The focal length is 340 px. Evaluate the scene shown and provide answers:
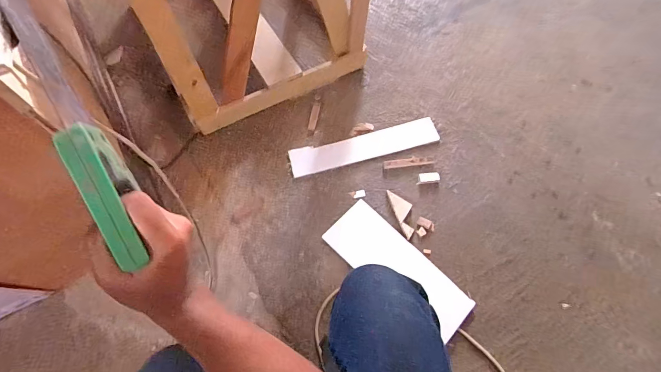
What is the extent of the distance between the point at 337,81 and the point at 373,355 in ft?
2.854

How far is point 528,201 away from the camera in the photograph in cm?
95.2

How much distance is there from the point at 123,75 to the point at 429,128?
100.8cm

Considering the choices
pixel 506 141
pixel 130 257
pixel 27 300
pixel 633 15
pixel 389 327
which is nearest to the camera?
pixel 130 257

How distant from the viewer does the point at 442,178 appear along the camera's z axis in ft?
3.342

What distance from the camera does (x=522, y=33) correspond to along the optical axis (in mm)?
1184

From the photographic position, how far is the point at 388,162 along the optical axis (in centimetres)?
102.5

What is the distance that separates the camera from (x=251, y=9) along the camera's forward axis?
2.630 feet

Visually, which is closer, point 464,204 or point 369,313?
point 369,313

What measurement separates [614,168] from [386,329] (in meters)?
0.847

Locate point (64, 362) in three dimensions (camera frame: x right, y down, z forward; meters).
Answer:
(-0.650, 0.431, 0.831)

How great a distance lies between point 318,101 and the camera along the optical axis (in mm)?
1116

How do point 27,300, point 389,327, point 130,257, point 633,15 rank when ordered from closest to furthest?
point 130,257 → point 389,327 → point 27,300 → point 633,15

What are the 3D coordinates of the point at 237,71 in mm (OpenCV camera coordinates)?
(-259, -317, 944)

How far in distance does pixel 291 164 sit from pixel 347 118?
24.5 cm

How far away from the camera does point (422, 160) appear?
3.375 feet

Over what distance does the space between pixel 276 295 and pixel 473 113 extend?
826 mm

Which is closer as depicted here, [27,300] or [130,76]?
[27,300]

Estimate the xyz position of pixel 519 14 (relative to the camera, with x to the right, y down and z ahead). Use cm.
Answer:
(66.9, -61.0, 120.7)

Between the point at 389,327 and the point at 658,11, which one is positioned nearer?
the point at 389,327

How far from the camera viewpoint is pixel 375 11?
128.0cm

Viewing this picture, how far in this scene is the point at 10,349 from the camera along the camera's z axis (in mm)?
817

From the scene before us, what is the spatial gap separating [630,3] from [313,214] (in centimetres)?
136.1
